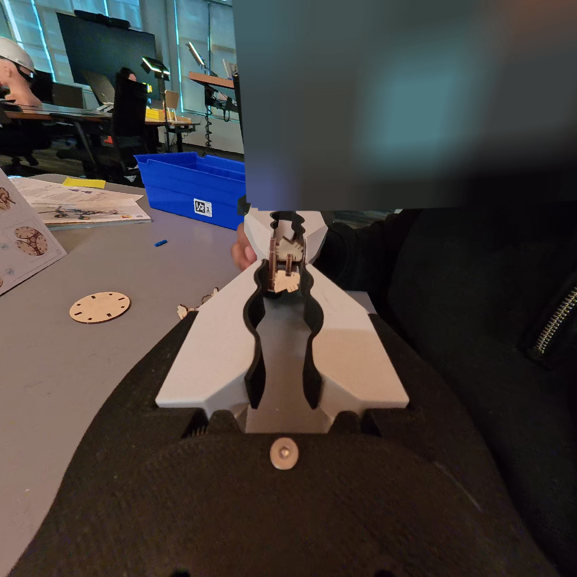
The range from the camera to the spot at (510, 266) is 0.186 m.
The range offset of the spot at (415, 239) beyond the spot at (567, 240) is 0.128 m.
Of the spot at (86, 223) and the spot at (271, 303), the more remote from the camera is the spot at (86, 223).
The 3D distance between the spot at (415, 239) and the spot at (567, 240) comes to 0.135 m.
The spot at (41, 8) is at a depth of 4.888 m.
